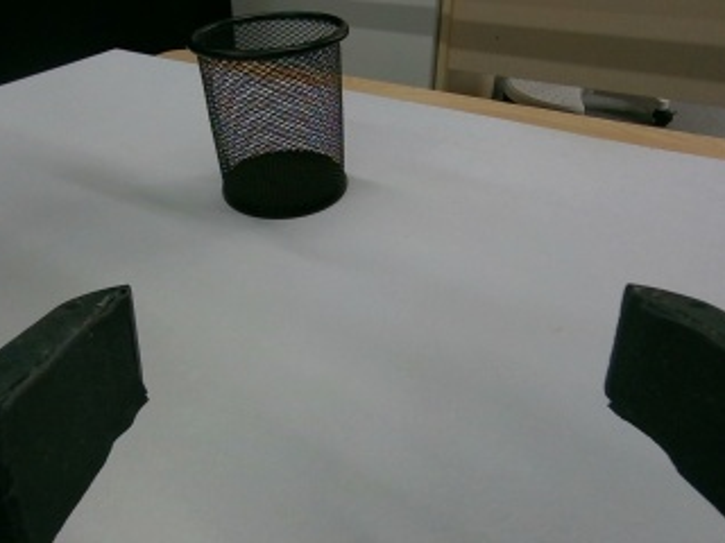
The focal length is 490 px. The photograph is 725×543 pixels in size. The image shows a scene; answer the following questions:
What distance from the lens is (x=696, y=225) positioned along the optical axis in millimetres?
296

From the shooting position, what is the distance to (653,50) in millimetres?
1212

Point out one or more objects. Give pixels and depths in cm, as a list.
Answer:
- cup (273, 109): 26.0 cm

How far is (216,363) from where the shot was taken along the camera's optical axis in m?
0.209

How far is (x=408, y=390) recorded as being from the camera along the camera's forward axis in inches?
7.88

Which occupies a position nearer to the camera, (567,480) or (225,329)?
(567,480)

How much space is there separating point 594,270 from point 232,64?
0.214 meters

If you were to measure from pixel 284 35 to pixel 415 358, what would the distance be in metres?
0.215

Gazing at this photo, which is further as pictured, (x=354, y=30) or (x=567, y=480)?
(x=354, y=30)

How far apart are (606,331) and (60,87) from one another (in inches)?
21.50

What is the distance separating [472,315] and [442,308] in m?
0.014

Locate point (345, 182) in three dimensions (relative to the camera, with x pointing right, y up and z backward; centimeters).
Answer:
(-1.2, 5.9, -32.5)

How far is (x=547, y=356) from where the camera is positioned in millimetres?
216

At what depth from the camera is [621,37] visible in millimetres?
1228

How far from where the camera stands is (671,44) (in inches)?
46.77

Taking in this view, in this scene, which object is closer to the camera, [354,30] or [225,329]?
[225,329]

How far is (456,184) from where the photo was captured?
33.3 cm

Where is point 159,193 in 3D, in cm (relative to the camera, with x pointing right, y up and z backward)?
(-13.7, 5.3, -32.2)
